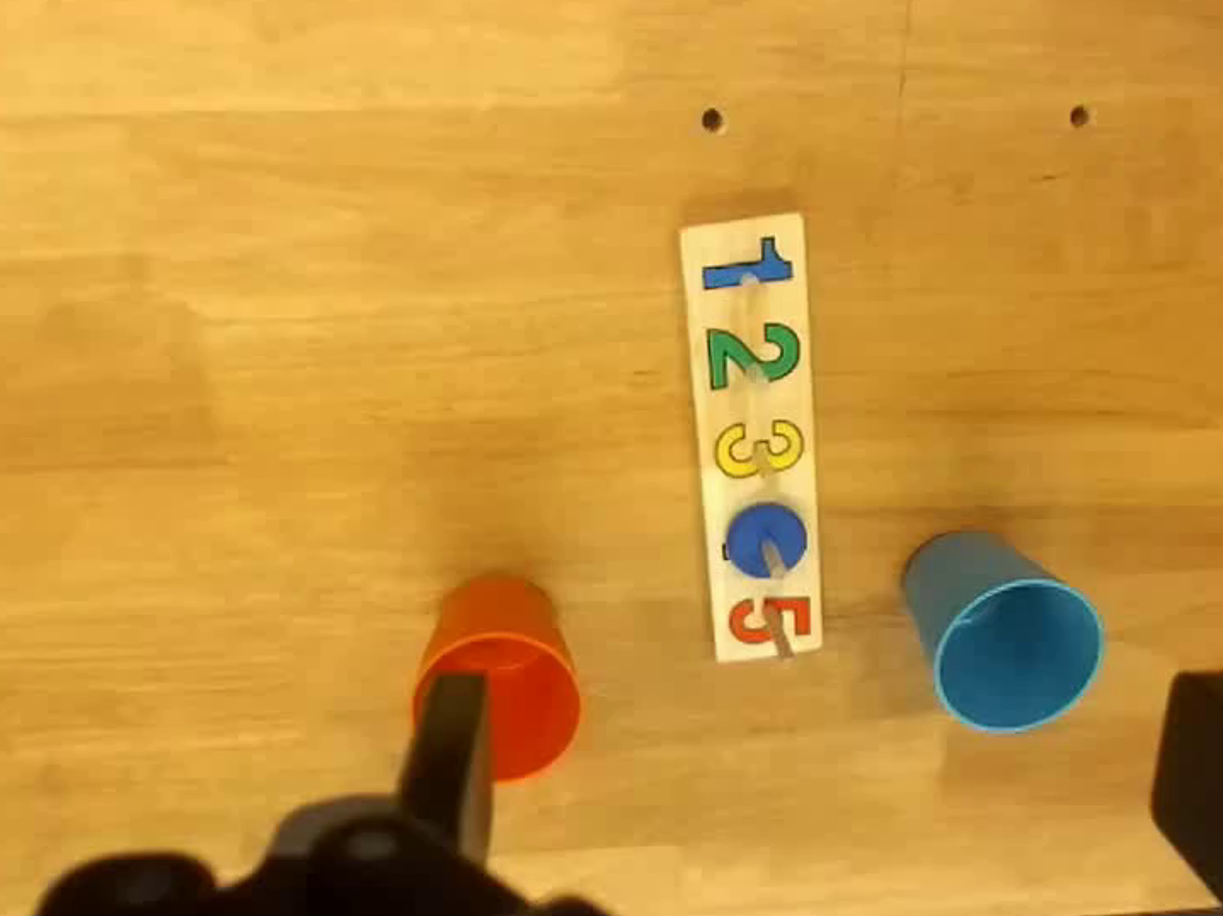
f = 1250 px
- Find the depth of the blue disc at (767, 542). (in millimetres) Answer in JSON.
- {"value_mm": 604}
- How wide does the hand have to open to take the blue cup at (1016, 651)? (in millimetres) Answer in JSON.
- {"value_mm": 98}
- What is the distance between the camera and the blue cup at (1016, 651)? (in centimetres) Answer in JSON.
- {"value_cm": 60.9}
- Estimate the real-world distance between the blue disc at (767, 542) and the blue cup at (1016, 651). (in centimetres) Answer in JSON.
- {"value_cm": 13.3}
